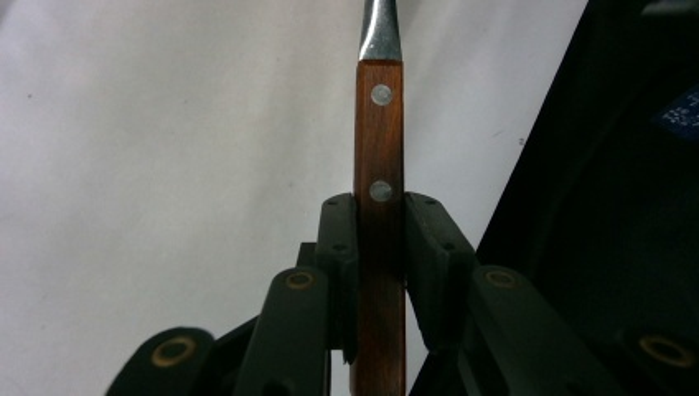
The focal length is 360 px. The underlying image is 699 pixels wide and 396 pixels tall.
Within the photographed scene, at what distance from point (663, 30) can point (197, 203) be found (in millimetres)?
233

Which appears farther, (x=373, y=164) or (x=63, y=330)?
(x=63, y=330)

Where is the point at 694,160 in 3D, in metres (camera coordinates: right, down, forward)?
(0.178, -0.019, 0.183)

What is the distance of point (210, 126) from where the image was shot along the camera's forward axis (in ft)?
0.498

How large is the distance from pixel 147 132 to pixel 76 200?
40 millimetres

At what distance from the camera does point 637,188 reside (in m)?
0.185

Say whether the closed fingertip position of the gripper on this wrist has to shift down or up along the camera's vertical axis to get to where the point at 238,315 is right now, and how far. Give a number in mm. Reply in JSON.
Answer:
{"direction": "down", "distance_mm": 43}

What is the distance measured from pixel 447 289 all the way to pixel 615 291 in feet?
0.582

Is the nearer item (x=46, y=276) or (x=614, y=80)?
(x=46, y=276)

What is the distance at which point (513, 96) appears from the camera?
16.4cm

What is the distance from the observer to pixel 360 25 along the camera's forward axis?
15.7 cm

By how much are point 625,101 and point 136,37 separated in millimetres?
230

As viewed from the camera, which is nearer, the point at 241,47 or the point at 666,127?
the point at 241,47

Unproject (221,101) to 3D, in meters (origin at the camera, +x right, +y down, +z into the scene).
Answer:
(-0.054, -0.041, 0.152)

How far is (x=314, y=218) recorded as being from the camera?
0.512ft

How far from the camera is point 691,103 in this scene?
0.181m

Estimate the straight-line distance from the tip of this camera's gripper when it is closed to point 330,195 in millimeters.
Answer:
48

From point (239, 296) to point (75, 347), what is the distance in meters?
0.070

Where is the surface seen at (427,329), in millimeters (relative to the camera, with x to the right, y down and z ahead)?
(16, 27, 73)

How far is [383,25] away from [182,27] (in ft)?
0.343

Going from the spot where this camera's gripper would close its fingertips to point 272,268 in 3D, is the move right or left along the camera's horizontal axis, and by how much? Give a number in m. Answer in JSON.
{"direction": "left", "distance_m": 0.043}

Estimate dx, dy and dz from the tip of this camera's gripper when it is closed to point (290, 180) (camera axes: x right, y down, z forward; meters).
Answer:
(-0.035, -0.015, 0.042)

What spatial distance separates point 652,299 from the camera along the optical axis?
0.187 meters

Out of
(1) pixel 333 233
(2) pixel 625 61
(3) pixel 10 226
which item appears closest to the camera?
(1) pixel 333 233

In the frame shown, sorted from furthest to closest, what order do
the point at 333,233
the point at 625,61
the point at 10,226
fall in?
1. the point at 625,61
2. the point at 10,226
3. the point at 333,233

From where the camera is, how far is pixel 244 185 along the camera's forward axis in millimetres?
153

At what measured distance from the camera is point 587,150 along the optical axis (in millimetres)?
179
